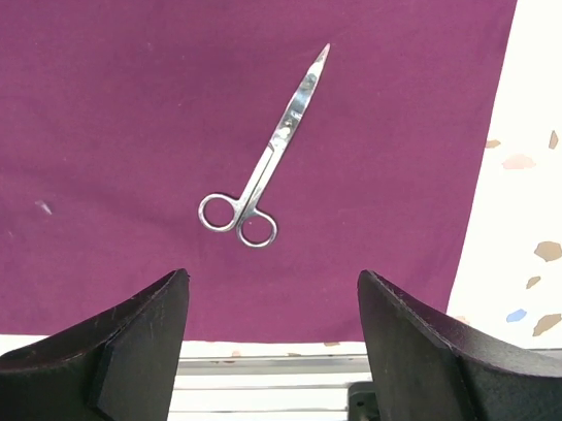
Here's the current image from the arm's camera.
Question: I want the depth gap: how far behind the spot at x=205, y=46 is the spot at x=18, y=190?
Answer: 41 millimeters

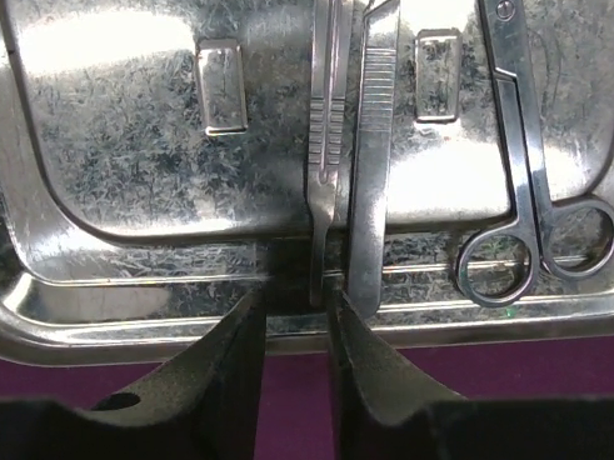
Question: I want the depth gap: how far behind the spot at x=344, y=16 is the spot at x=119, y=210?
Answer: 21 millimeters

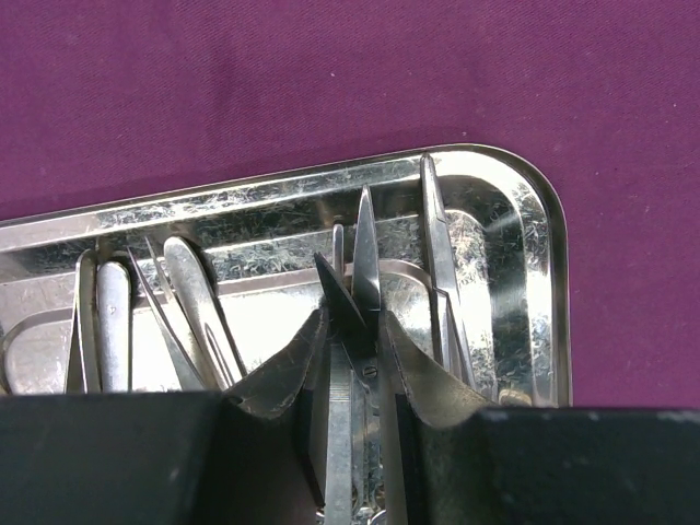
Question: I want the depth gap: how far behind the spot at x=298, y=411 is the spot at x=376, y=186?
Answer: 71 millimeters

